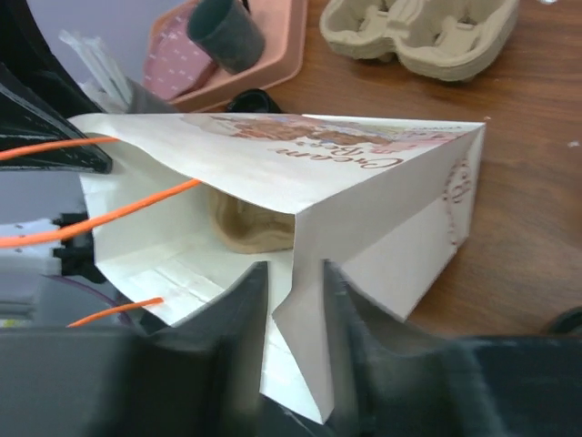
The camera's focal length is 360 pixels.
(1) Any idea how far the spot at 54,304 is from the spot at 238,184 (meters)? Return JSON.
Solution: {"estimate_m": 0.746}
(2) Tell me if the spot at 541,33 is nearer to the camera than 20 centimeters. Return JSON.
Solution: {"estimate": false}
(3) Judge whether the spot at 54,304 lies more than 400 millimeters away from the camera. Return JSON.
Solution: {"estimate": true}
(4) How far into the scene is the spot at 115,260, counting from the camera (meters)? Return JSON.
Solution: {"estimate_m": 0.276}
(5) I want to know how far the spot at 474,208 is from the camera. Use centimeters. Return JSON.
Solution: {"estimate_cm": 36.6}
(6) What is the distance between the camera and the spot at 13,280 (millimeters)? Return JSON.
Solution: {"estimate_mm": 721}
